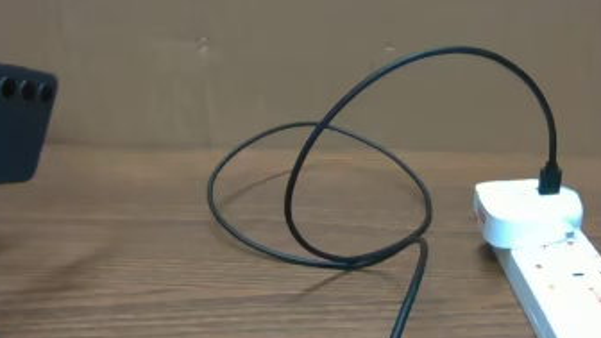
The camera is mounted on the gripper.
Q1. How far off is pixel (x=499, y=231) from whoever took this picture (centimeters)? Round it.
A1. The depth is 40 centimeters.

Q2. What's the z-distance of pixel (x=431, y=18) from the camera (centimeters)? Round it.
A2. I'd say 56 centimeters.

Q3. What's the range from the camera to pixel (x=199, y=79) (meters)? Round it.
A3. It's roughly 0.62 meters from the lens.

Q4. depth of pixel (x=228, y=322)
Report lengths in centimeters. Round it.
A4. Its depth is about 38 centimeters.

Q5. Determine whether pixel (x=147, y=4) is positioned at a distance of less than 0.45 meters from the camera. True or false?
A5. False.

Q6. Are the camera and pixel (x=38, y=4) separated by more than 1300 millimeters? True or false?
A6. False.

